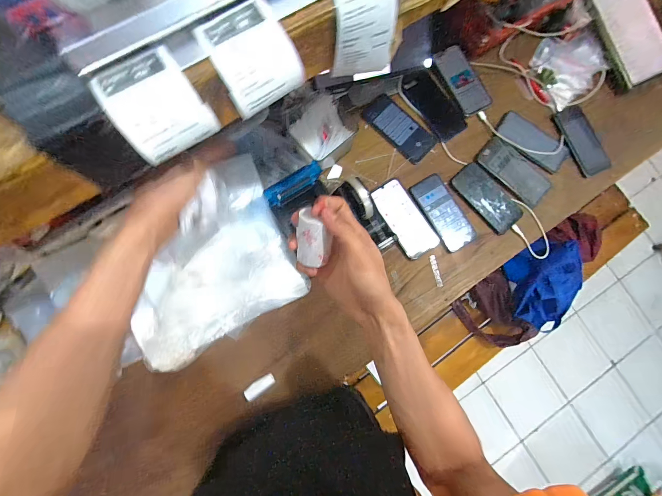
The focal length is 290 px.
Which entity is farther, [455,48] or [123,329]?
[455,48]

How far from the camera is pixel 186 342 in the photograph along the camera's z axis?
520 mm

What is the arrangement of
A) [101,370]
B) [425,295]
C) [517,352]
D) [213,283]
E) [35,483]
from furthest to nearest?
1. [517,352]
2. [425,295]
3. [213,283]
4. [101,370]
5. [35,483]

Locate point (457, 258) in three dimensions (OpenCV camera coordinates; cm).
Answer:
(26.7, 2.1, 61.3)

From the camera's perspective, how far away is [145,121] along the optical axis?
0.671 feet

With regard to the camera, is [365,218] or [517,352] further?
[517,352]

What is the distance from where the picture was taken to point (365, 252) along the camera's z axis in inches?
11.63

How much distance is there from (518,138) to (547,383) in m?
1.304

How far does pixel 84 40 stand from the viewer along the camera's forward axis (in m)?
0.188

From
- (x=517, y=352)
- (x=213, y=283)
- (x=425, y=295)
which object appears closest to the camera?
(x=213, y=283)

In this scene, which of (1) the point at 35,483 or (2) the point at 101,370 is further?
(2) the point at 101,370

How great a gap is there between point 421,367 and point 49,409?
33.4 centimetres

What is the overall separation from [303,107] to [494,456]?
1.566 meters

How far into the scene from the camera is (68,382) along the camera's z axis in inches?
8.95

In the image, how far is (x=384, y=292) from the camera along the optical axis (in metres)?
0.307

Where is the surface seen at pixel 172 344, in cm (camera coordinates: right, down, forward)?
(-28.1, 17.1, 51.5)

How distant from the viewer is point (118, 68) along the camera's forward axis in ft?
0.649

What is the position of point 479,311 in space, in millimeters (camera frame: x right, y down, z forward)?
(444, 190, 871)

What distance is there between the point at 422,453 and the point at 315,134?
545 millimetres

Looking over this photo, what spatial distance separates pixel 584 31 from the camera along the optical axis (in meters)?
0.657

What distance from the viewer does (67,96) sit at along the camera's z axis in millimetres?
188

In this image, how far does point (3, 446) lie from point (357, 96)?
0.667m

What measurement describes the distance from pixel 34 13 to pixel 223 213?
358 millimetres
